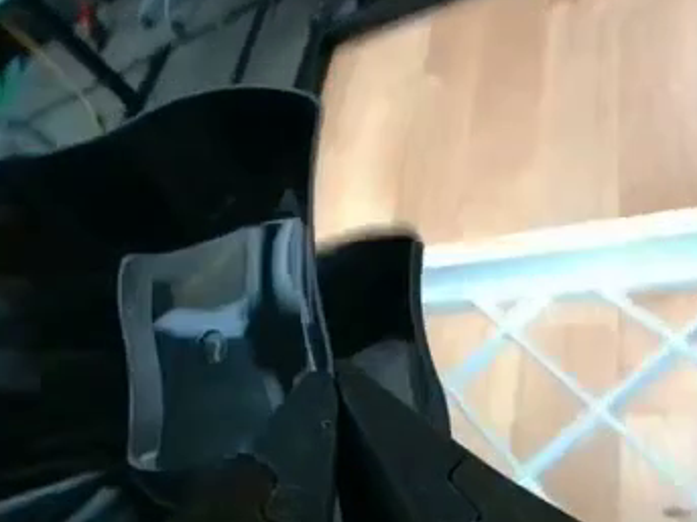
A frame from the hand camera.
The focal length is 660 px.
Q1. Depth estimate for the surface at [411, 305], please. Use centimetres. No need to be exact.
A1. About 17 centimetres from the camera.

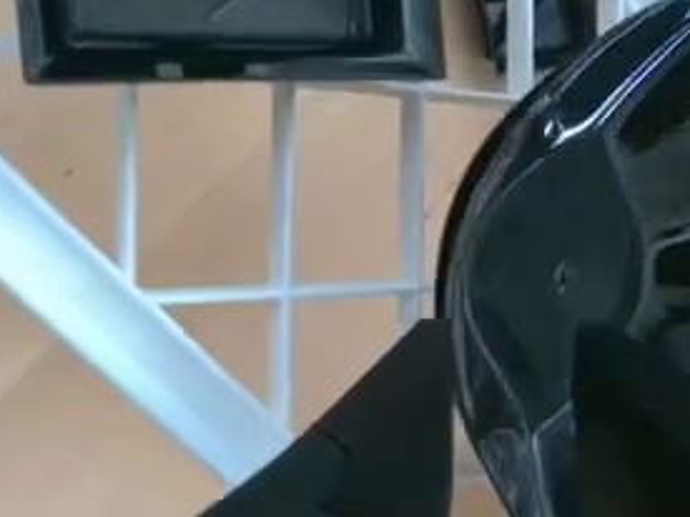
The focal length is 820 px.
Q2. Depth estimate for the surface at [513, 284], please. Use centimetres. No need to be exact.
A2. About 12 centimetres from the camera.

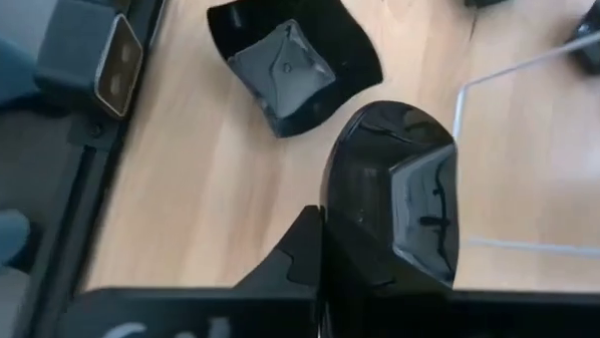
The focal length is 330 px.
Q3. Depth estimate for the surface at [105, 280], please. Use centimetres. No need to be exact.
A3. About 18 centimetres from the camera.

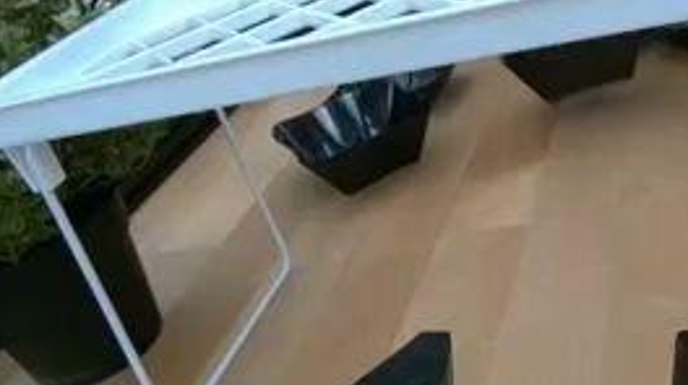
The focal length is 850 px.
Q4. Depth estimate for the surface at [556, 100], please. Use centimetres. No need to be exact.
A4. About 54 centimetres from the camera.

